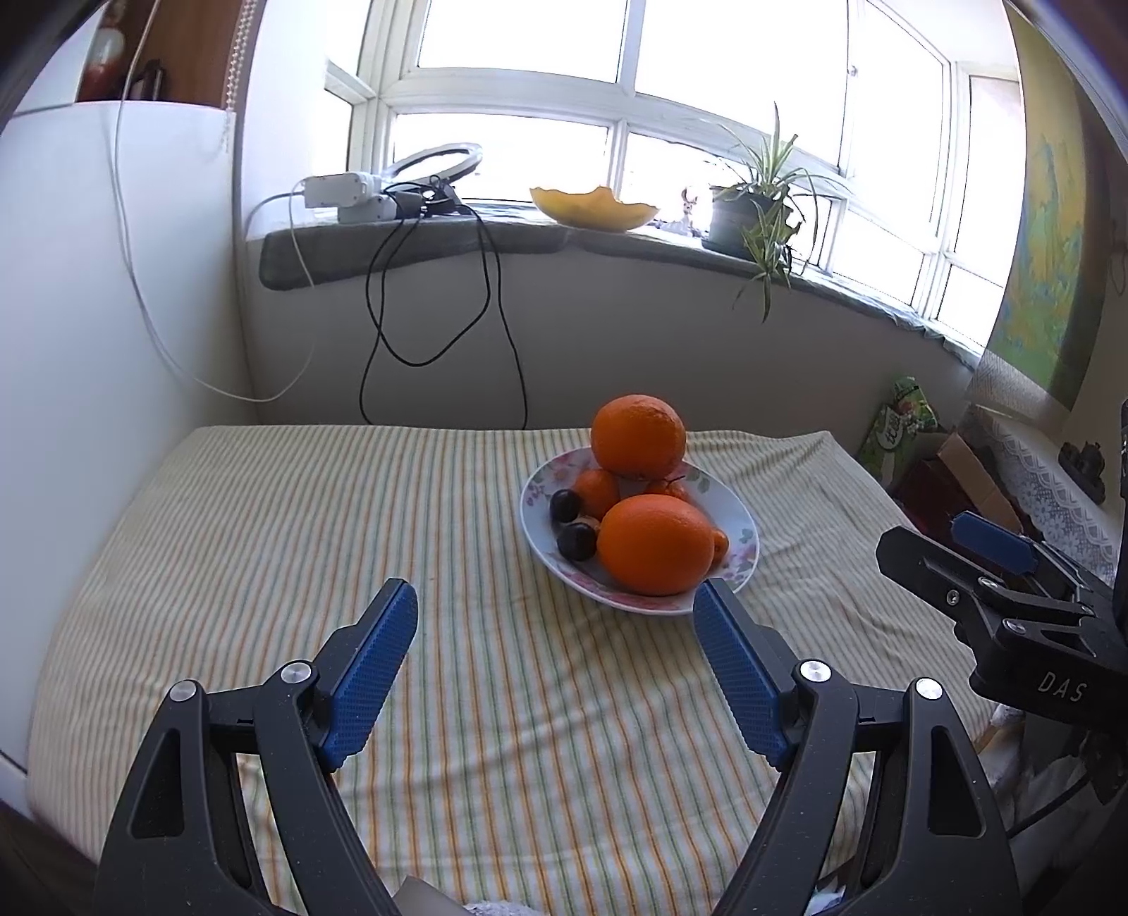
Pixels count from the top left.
Check this for me: is the dimpled large orange at [636, 430] wider than 5 centimetres?
A. No
B. Yes
B
Which vertical direction in the image is the striped cloth at [558, 758] from the flowered plate at [554, 475]? Pick up or down.
A. down
B. up
A
From the camera's point of view, does the striped cloth at [558, 758] need to move closer or farther to get to the dimpled large orange at [636, 430]?
A. closer
B. farther
B
Relative to the striped cloth at [558, 758], is the flowered plate at [554, 475] farther from or closer to the camera?
A. closer
B. farther
B
On screen, relative to the dimpled large orange at [636, 430], is the striped cloth at [558, 758] up or down?
A. up
B. down
B
